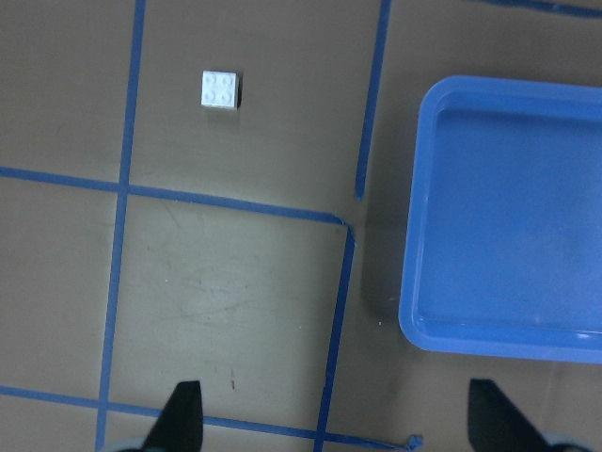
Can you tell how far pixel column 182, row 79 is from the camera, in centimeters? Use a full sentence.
The camera sees pixel column 182, row 79 at a depth of 44.1 cm.
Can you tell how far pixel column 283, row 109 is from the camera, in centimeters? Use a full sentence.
The camera sees pixel column 283, row 109 at a depth of 44.3 cm.
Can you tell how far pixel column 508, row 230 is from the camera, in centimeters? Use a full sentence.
The camera sees pixel column 508, row 230 at a depth of 45.4 cm.
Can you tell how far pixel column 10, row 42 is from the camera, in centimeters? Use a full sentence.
The camera sees pixel column 10, row 42 at a depth of 43.7 cm.
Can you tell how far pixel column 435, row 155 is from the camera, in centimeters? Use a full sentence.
The camera sees pixel column 435, row 155 at a depth of 44.6 cm.
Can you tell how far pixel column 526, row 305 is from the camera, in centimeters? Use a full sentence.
The camera sees pixel column 526, row 305 at a depth of 46.4 cm.
